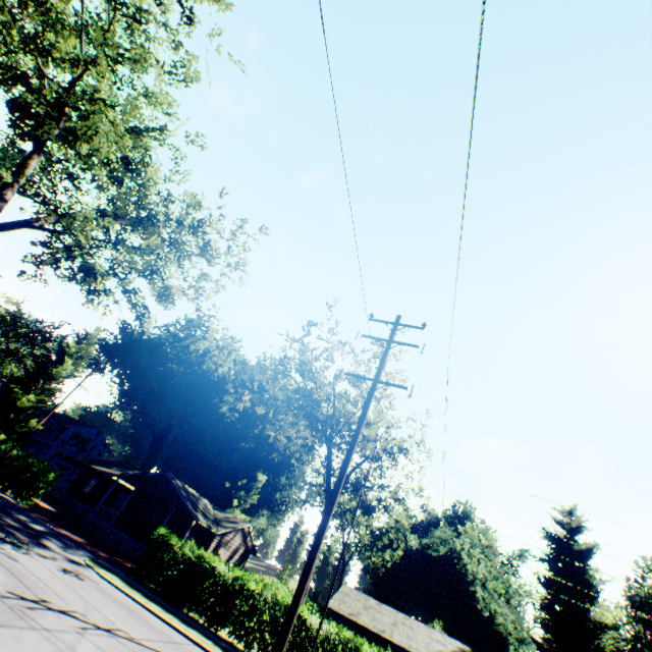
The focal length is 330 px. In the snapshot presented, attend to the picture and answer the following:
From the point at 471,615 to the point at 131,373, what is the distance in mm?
64327

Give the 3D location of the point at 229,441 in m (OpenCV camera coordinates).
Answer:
(-15.92, 19.12, 53.91)

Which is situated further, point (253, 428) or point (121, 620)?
point (253, 428)

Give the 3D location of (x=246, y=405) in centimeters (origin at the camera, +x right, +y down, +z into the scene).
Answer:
(-1409, 1409, 5744)

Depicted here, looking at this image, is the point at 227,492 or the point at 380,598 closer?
the point at 227,492

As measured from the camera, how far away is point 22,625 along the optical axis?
28.9 feet

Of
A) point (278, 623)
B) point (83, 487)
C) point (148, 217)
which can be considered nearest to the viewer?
point (148, 217)

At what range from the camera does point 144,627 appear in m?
13.5

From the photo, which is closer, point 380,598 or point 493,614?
point 493,614

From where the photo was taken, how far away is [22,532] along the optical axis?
17.6 meters

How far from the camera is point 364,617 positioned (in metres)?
28.3

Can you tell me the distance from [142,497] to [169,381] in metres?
23.0

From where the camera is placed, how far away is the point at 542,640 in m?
36.4

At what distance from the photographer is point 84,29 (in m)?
12.8

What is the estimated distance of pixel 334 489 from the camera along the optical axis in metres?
8.27

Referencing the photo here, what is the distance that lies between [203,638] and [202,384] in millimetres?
48097

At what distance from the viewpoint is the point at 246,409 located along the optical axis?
57281mm

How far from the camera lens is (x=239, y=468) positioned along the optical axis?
5725 centimetres

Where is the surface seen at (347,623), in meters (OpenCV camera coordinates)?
(1.90, 25.85, 28.28)

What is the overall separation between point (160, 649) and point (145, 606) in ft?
17.1

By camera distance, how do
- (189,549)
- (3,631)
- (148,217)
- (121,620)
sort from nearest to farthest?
(3,631)
(121,620)
(148,217)
(189,549)

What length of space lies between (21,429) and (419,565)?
2344 inches

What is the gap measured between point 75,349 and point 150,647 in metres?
41.5
